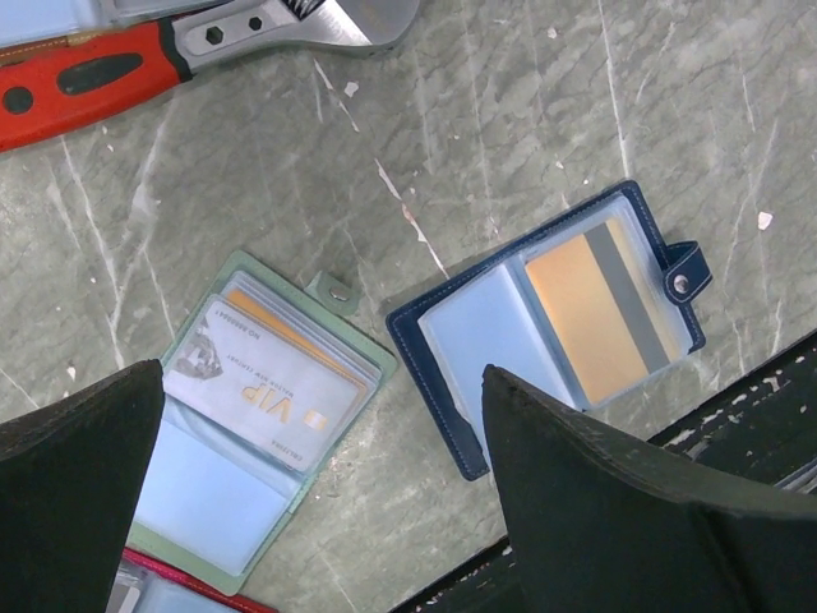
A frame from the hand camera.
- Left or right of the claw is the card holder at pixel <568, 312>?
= right
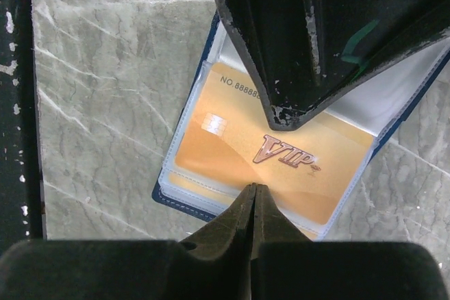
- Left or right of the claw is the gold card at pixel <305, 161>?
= right
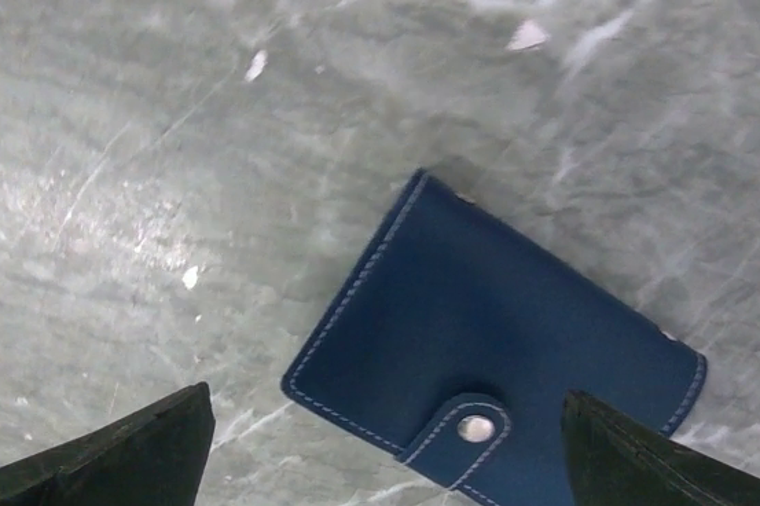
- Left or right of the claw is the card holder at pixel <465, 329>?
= right
